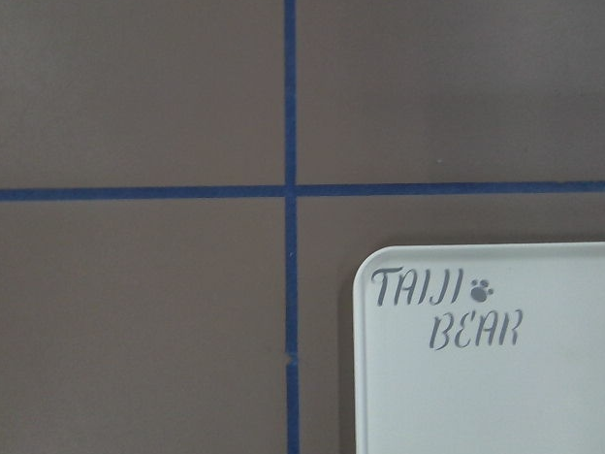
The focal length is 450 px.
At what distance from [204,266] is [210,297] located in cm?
2.6

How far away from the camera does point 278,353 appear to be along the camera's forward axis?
368 mm

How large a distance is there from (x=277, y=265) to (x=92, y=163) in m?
0.172

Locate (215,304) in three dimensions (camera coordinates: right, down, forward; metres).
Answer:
(-0.071, 0.063, 0.368)

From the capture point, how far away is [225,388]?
14.30 inches

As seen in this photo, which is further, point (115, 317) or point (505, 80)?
point (505, 80)

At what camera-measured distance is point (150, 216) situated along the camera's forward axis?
1.210ft

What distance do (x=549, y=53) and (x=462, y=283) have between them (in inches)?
8.61

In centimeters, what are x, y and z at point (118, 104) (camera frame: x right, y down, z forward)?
(-15.1, -10.1, 37.3)

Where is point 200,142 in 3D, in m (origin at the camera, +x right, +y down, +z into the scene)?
(-0.085, -0.070, 0.375)

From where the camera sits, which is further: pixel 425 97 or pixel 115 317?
pixel 425 97

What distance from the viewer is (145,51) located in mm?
377

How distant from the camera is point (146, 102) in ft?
1.229

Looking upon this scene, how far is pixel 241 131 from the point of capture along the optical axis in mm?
378

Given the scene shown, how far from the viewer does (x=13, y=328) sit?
0.357 metres

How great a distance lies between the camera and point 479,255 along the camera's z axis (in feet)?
1.249

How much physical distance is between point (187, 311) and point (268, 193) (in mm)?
117

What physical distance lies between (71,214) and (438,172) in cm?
30.6

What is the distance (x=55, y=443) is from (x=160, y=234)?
0.183 m

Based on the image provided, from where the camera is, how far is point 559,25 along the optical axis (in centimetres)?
40.0
